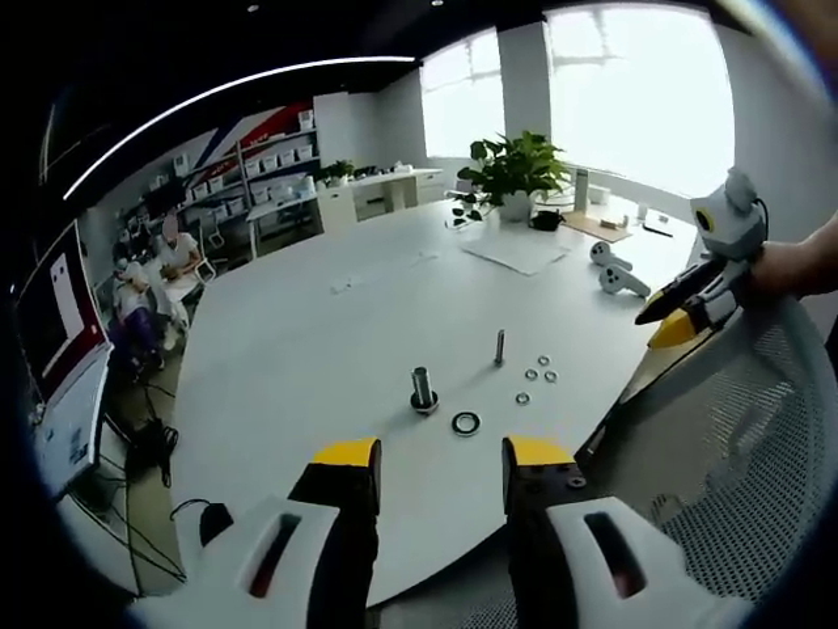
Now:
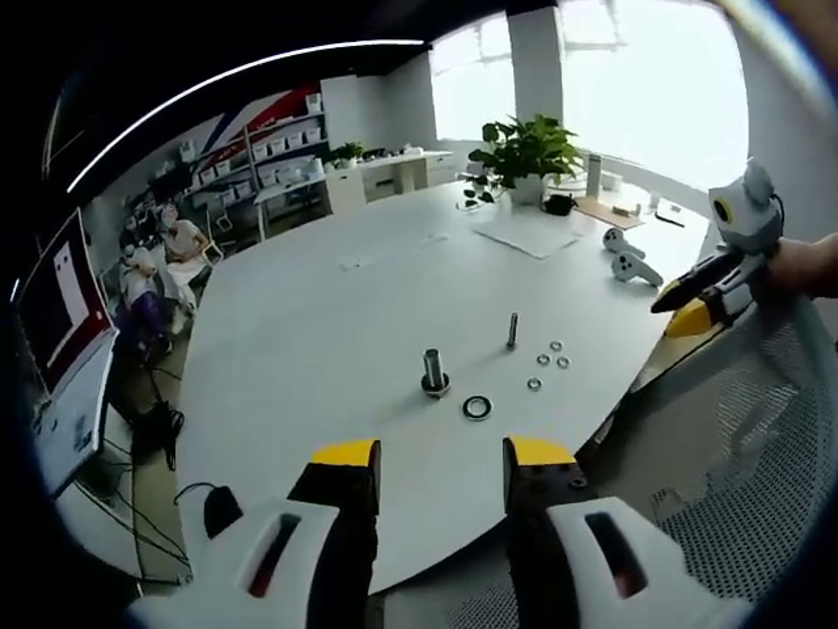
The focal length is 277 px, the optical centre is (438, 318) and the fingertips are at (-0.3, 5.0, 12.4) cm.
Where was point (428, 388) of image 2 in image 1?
[417, 405]
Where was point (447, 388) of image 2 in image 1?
[436, 405]
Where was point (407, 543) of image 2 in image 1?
[407, 554]
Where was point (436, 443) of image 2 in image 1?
[427, 459]
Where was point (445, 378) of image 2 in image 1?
[434, 395]
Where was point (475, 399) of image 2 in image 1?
[464, 415]
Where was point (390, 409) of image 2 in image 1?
[382, 426]
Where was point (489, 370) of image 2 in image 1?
[477, 386]
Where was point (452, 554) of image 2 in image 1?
[452, 563]
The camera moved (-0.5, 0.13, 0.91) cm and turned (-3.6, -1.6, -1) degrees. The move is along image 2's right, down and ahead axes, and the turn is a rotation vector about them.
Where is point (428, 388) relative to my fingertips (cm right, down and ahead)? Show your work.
Same point in image 1: (417, 405)
Lens distortion: small
Without the rotation = (417, 405) rotated by (3.6, 1.6, 1) degrees = (424, 386)
Shift in x = 424 - 428 = -4 px, too small to triangulate
Depth ~ 33.5 cm
Right of the camera ~ -1.2 cm
Down from the camera ~ 8.7 cm
From the fingertips = (right, down, depth) - fingertips = (-1.2, 8.7, 33.5) - (-0.3, 5.0, 12.4) = (-0.9, 3.7, 21.1) cm
Between the fingers? no
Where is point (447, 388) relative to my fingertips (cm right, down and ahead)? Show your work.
Same point in image 1: (436, 405)
Lens distortion: small
Without the rotation = (436, 405) rotated by (3.6, 1.6, 1) degrees = (442, 386)
Shift in x = 442 - 447 = -5 px, too small to triangulate
Depth ~ 34.1 cm
Right of the camera ~ 1.1 cm
Down from the camera ~ 8.8 cm
From the fingertips = (right, down, depth) - fingertips = (1.1, 8.8, 34.1) - (-0.3, 5.0, 12.4) = (1.4, 3.8, 21.7) cm
Between the fingers? no
